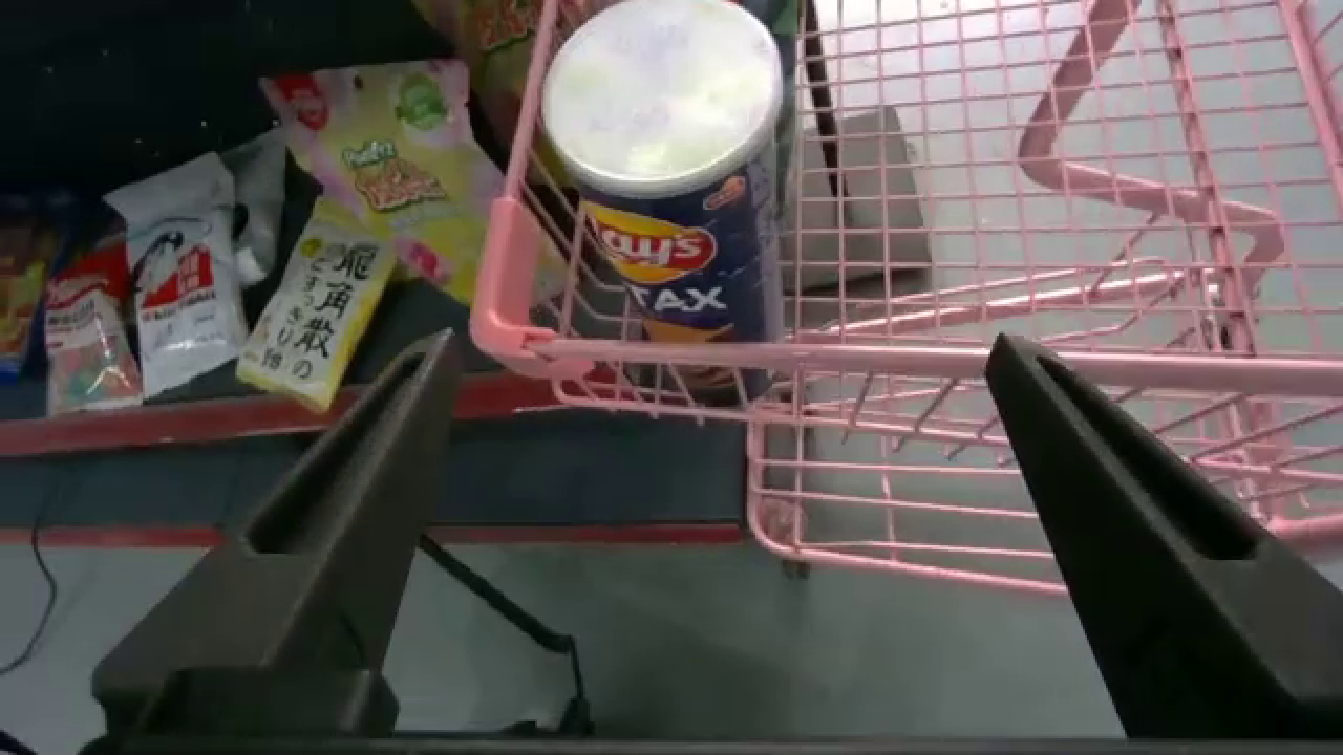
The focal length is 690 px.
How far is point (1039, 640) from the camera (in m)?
0.793
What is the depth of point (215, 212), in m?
0.667
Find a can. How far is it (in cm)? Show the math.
Pixel: (664, 80)
Endpoints: (569, 170), (773, 170)
Span in the image = 773 − 569 = 204 px
Physical span ≈ 6.0 cm
Distance = focal length × physical span / span in the image = 690 × 6.0 / 204 = 20.3 cm
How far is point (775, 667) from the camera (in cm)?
87.3
